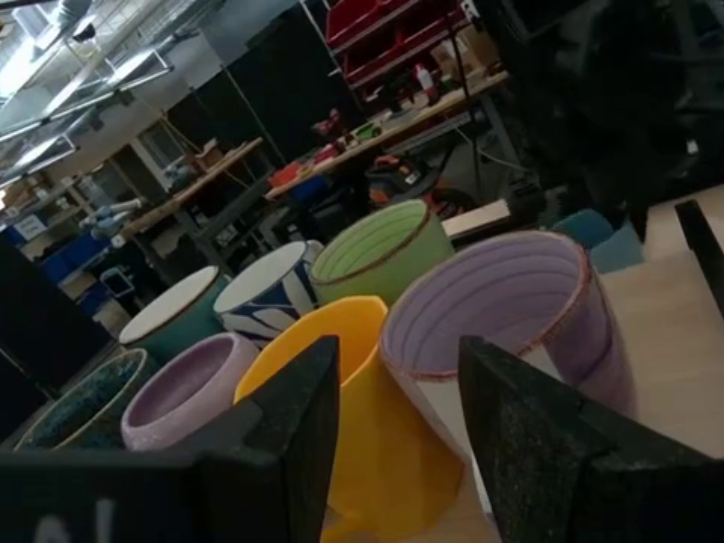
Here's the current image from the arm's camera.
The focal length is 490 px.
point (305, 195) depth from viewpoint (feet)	11.4
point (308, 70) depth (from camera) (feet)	13.8
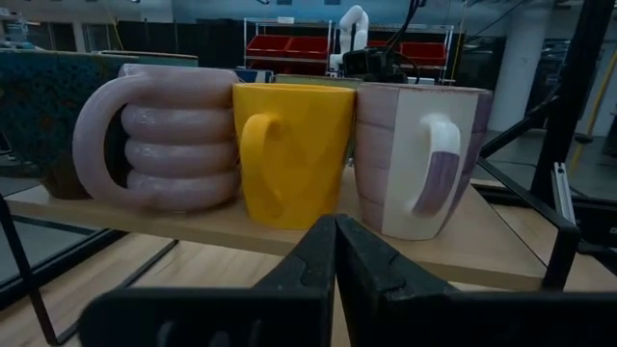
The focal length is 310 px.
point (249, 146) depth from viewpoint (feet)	0.6
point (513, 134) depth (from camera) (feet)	2.1
